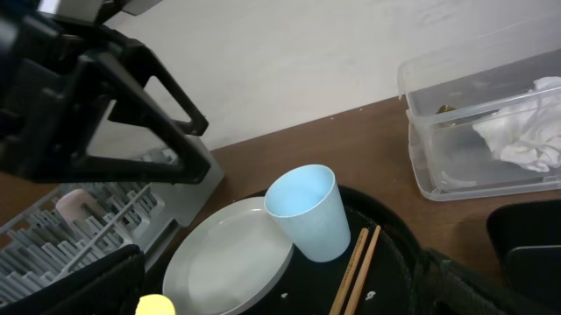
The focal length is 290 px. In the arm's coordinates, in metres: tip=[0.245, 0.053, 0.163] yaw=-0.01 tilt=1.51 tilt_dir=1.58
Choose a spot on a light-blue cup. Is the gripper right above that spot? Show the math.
Light-blue cup: at (320, 211)
Where the gripper would land: below the picture
Error right in the picture ≈ -0.002 m
Error up in the picture ≈ 0.138 m
Picture right, in the arm's axes = (cos(yaw), sin(yaw)) = (cos(-0.01), sin(-0.01)) = (1.000, -0.010)
Picture up, in the arm's axes = (-sin(yaw), cos(yaw)) = (0.010, 1.000)
Move = error right * picture right + error up * picture up = -0.002 * (1.000, -0.010) + 0.138 * (0.010, 1.000) = (-0.001, 0.138) m
New position = tip + move = (0.245, 0.053) + (-0.001, 0.138) = (0.244, 0.191) m
Distance to move = sqrt((-0.001)^2 + 0.138^2) = 0.138 m
Lined up (within 0.02 m)? 0.138 >= 0.02, so no
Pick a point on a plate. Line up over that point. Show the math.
Plate: at (230, 259)
Where the gripper would land: below the picture
Error right in the picture ≈ -0.148 m
Error up in the picture ≈ 0.199 m
Picture right, in the arm's axes = (cos(yaw), sin(yaw)) = (cos(-0.01), sin(-0.01)) = (1.000, -0.010)
Picture up, in the arm's axes = (-sin(yaw), cos(yaw)) = (0.010, 1.000)
Move = error right * picture right + error up * picture up = -0.148 * (1.000, -0.010) + 0.199 * (0.010, 1.000) = (-0.146, 0.200) m
New position = tip + move = (0.245, 0.053) + (-0.146, 0.200) = (0.099, 0.253) m
Distance to move = sqrt((-0.146)^2 + 0.200^2) = 0.248 m
Lined up before the move (within 0.02 m)? 0.248 >= 0.02, so no
